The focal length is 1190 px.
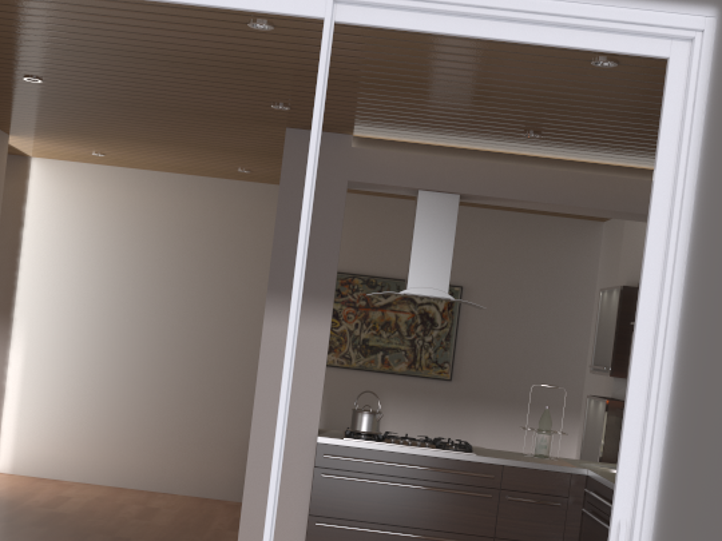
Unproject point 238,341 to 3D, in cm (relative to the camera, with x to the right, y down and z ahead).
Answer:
(-103, 60, 995)

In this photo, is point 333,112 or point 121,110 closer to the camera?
point 333,112

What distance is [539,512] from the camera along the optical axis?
273 inches

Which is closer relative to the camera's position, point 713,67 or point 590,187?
point 713,67

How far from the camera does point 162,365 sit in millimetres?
9929

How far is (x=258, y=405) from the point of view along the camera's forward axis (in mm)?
7006

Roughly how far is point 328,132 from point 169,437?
385 centimetres

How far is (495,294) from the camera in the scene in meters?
10.0

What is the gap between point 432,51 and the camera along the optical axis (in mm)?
4870

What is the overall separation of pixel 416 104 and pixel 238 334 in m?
4.39

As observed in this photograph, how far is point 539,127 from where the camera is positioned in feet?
20.5

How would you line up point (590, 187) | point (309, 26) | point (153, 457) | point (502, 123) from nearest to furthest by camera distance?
1. point (309, 26)
2. point (502, 123)
3. point (590, 187)
4. point (153, 457)

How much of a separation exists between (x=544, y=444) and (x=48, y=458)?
4.60 m

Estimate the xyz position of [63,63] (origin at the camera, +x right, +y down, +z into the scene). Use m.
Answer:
(-1.48, -1.03, 5.91)

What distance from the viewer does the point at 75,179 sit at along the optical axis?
9988 millimetres

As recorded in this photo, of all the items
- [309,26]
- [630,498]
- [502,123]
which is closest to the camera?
[630,498]

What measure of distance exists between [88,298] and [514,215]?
3.65 meters

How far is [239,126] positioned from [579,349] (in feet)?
13.4

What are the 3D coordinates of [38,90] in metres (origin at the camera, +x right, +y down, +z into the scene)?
(-1.84, -1.03, 6.74)

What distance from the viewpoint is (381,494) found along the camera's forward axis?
6.92 metres

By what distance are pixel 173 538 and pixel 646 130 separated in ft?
13.5

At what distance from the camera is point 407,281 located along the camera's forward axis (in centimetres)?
719

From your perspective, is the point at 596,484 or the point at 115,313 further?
the point at 115,313
